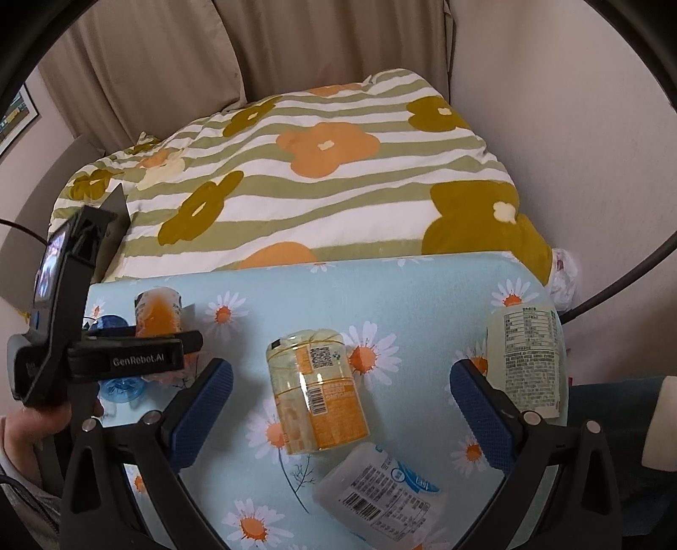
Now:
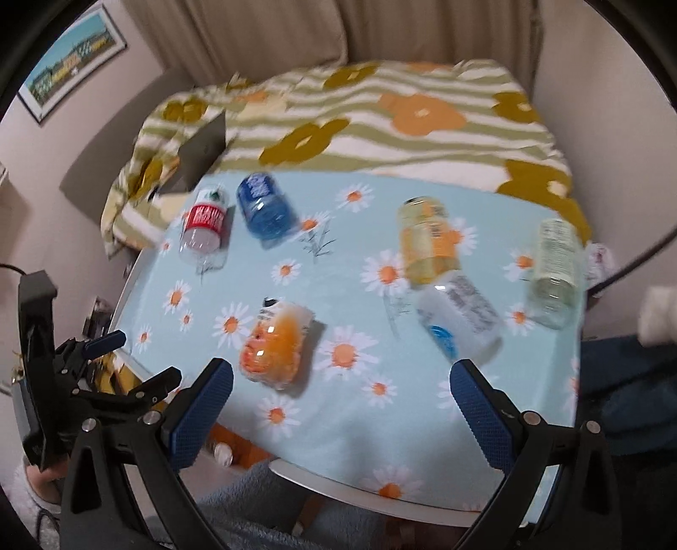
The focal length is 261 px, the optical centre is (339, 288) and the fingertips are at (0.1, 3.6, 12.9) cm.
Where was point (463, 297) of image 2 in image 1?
[372, 501]
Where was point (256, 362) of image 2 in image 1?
out of view
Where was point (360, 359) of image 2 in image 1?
[272, 533]
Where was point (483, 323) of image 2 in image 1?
[409, 526]
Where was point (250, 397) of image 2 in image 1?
out of view
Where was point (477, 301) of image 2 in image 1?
[397, 500]
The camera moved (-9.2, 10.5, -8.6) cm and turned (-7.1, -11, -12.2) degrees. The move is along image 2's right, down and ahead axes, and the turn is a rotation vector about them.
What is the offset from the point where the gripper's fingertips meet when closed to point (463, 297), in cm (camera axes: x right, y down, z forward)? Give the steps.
Match in image 1: (372, 501)
Lens distortion: too large to triangulate
Depth by eye ≈ 20.9 cm
Right of the camera ≈ 10.8 cm
Down from the camera ≈ 0.8 cm
Offset = (right, down, depth) - fingertips = (10.8, 0.8, 20.9) - (0.1, 3.6, 12.9) = (10.7, -2.8, 8.0) cm
Between the fingers? no
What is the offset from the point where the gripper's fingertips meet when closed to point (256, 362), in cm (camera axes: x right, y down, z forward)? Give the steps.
Match in image 1: out of view, so can't triangulate
Depth by eye ≈ 22.8 cm
Right of the camera ≈ -7.8 cm
Down from the camera ≈ 7.0 cm
Offset = (right, down, depth) - fingertips = (-7.8, 7.0, 22.8) - (0.1, 3.6, 12.9) = (-7.9, 3.4, 9.9) cm
Between the fingers? no
